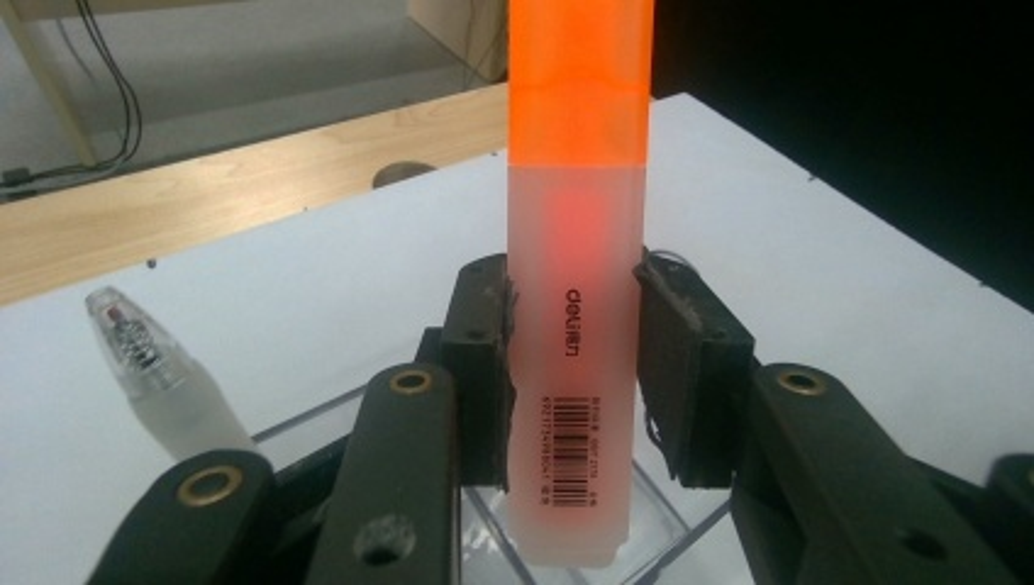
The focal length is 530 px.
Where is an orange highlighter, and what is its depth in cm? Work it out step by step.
Pixel: (564, 237)
Endpoints: (514, 282), (636, 284)
Apparent span = sqrt((636 - 514)^2 + (284 - 282)^2) = 122 px
Physical span: about 2.1 cm
Depth = focal length * physical span / apparent span = 530 * 2.1 / 122 = 9.1 cm
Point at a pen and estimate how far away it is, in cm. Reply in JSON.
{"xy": [181, 408], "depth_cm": 8.1}
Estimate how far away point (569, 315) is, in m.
0.093
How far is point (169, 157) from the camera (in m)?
1.312
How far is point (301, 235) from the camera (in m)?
0.278
